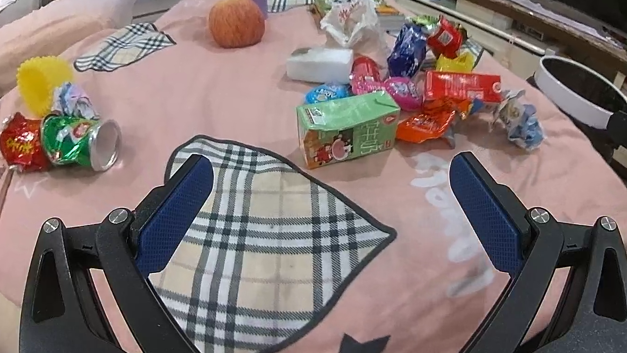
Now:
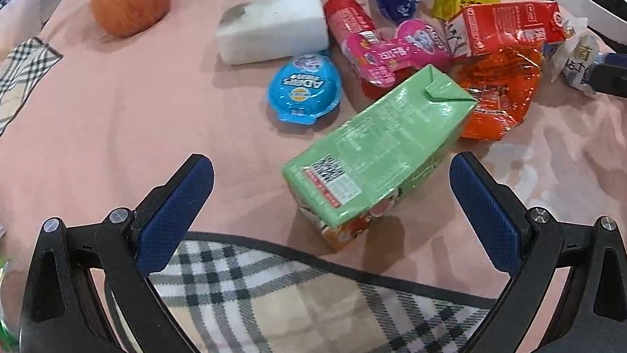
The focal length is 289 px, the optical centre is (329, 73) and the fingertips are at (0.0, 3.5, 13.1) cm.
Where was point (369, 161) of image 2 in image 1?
[334, 116]
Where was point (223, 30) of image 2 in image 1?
[291, 58]
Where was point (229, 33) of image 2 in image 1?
[293, 60]
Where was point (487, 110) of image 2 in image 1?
[422, 129]
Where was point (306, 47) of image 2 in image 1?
[335, 79]
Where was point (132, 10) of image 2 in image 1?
[237, 32]
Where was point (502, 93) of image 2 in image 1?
[432, 121]
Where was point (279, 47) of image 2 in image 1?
[320, 75]
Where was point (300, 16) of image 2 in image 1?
[336, 60]
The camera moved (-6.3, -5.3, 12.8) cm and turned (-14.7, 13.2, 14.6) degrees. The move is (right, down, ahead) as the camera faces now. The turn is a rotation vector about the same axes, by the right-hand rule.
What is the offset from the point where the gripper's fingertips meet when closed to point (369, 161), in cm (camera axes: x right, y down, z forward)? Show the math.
Same point in image 1: (334, 116)
Lens distortion: small
With the camera's turn undone = (334, 116) rotated by (14.7, -13.2, -14.6) degrees = (268, 48)
Disparity in y = 48 - 161 = -113 px
Pixels from centre = 48 - 73 = -25 px
Depth = (focal length × move down - pixels from centre × move ahead) / disparity = (289 × (-5.3) - (-25) × 12.8) / (-113) = (-1531.7 - (-320)) / (-113) = -1211.7 / (-113) = 10.7 cm
Right of the camera ≈ 1.6 cm
Down from the camera ≈ 3.4 cm
From the fingertips = (right, down, depth) - fingertips = (1.6, 3.4, 10.7) - (0.0, 3.5, 13.1) = (1.6, -0.1, -2.4) cm
If I closed now, would that point be between the fingertips? yes
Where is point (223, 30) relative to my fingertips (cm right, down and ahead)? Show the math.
Same point in image 1: (291, 58)
Lens distortion: small
With the camera's turn undone = (291, 58) rotated by (14.7, -13.2, -14.6) degrees = (204, -1)
Disparity in y = -1 - 30 = -31 px
Pixels from centre = -1 - 73 = -74 px
Depth = (focal length × move down - pixels from centre × move ahead) / disparity = (289 × (-5.3) - (-74) × 12.8) / (-31) = (-1531.7 - (-947.2)) / (-31) = -584.5 / (-31) = 18.9 cm
Right of the camera ≈ -7.2 cm
Down from the camera ≈ -2.9 cm
From the fingertips = (right, down, depth) - fingertips = (-7.2, -2.9, 18.9) - (0.0, 3.5, 13.1) = (-7.2, -6.4, 5.8) cm
If I closed now, would that point be between the fingertips? no
